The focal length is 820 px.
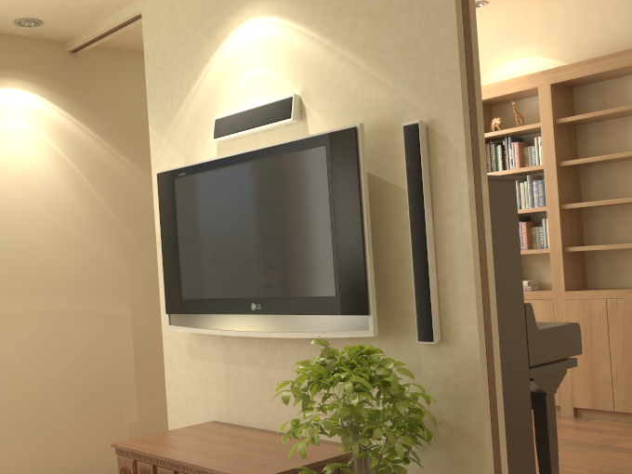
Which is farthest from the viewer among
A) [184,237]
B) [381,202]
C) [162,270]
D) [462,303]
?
[162,270]

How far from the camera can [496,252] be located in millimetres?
3211

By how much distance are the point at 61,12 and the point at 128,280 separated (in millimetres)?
1631

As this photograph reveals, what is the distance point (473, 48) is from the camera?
2.79 metres

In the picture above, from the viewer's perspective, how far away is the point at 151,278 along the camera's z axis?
5.18 m

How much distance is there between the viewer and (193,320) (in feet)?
12.4

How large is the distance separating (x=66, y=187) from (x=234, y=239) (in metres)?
1.77

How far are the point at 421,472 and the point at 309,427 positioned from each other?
1.80 ft

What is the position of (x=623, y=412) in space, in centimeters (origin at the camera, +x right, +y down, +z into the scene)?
(204, 116, 548)

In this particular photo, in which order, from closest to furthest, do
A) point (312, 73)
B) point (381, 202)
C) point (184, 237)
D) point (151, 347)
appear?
1. point (381, 202)
2. point (312, 73)
3. point (184, 237)
4. point (151, 347)

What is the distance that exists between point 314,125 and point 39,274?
2.22 metres

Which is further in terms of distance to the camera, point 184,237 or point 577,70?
point 577,70

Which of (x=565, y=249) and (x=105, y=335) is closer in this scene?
(x=105, y=335)

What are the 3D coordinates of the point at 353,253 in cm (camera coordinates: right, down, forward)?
(13, 6, 296)

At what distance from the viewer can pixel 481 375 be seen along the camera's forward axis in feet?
8.88

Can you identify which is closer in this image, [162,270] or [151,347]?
[162,270]

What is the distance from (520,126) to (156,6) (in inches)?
118

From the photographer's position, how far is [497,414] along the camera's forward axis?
9.02 ft

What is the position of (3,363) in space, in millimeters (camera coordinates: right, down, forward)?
(-1726, 700, 4514)

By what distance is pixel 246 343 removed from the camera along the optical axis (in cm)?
364

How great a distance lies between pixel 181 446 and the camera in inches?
131

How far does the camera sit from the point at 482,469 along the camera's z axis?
107 inches

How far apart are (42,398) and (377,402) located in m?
2.71
